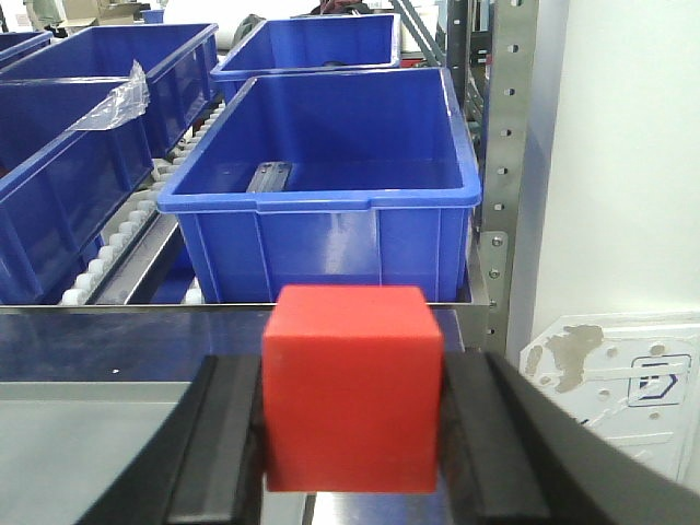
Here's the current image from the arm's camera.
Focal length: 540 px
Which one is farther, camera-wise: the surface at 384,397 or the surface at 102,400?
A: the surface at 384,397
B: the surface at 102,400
B
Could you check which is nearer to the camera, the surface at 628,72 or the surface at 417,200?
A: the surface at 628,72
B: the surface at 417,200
B
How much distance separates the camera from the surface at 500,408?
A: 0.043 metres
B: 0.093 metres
B
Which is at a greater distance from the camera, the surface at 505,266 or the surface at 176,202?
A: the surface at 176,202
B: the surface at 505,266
B
